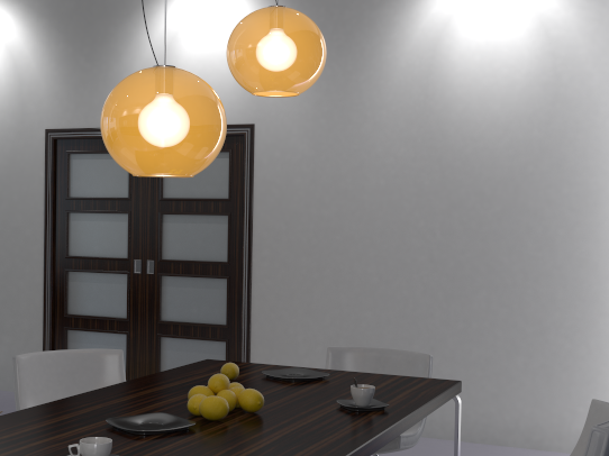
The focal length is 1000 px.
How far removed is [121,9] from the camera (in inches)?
288

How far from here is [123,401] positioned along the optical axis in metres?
3.33

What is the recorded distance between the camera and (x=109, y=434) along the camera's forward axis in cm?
283

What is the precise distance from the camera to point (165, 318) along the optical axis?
725 cm

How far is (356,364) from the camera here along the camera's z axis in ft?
15.5

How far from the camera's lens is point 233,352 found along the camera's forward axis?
23.1 ft

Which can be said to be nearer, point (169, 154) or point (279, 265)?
point (169, 154)

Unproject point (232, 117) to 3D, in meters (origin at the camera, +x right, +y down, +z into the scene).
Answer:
(-0.51, -0.78, 7.00)

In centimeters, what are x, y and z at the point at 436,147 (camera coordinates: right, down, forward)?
(84, -51, 648)

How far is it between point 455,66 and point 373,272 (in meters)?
1.42

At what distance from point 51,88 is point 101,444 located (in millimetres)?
5591

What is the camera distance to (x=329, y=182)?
675 cm

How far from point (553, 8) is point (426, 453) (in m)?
2.82

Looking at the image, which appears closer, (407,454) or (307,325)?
(407,454)

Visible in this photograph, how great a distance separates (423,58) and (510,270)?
146 cm

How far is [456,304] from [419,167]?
3.00 ft

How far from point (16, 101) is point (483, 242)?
378 cm

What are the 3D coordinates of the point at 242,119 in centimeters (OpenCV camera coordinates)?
(-44, -76, 698)

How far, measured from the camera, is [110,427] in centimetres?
292

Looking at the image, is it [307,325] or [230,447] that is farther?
[307,325]

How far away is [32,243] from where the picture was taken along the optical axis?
25.0 ft

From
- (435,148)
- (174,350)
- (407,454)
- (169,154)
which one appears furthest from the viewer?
(174,350)

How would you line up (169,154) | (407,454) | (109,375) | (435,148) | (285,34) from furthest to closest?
(435,148) → (407,454) → (109,375) → (285,34) → (169,154)
